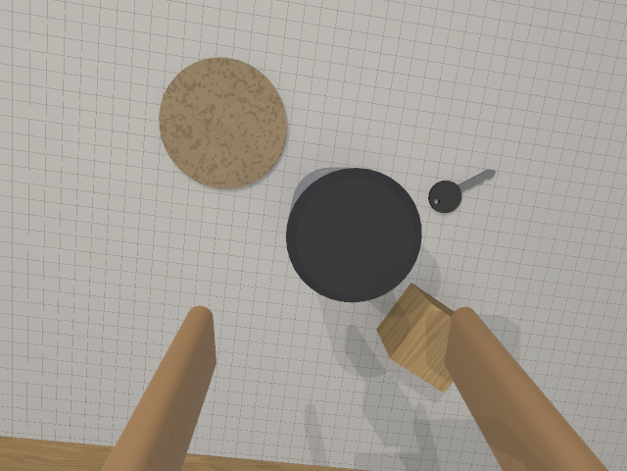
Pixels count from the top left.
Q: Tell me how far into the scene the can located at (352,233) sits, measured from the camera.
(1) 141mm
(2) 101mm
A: 1
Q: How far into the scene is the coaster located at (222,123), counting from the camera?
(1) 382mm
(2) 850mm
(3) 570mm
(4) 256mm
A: 4
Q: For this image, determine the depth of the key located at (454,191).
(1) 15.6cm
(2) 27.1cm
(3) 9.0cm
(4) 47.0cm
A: 2
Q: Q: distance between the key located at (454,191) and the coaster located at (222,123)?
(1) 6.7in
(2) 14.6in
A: 1
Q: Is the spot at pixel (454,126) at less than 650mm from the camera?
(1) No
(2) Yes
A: 2
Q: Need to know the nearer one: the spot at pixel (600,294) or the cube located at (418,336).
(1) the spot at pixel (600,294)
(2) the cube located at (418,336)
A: 2
